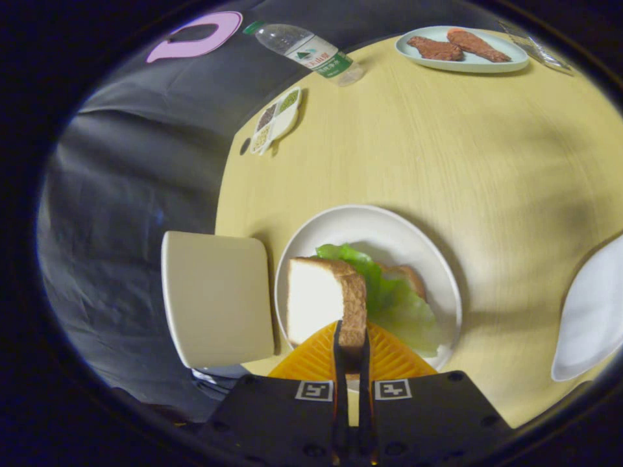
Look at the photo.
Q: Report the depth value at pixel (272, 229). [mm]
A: about 350 millimeters
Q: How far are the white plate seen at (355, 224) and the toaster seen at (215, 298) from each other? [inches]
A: about 8.5 inches
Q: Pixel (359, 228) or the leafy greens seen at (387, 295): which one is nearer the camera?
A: the leafy greens seen at (387, 295)
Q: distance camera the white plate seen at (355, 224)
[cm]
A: about 20.6 centimeters
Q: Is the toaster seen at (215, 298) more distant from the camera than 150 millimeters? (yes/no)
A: yes
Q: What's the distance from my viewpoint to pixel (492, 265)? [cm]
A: about 12.1 centimeters
